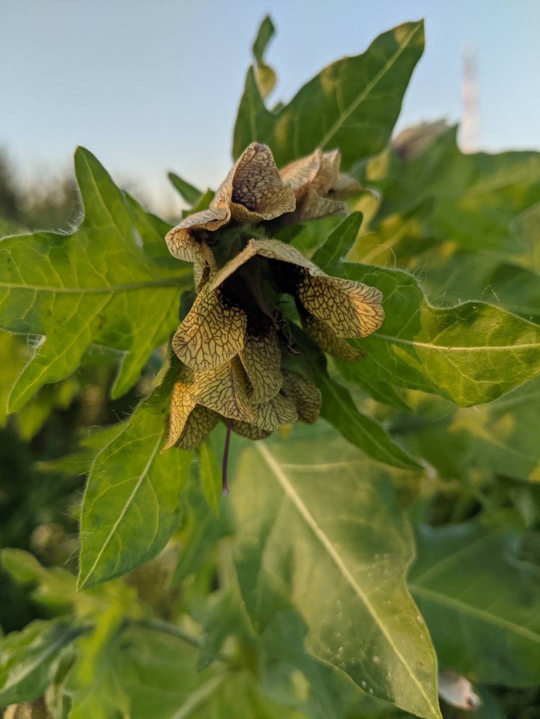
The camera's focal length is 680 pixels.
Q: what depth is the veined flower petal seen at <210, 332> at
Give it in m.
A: 0.115
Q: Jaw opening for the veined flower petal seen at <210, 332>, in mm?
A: 14
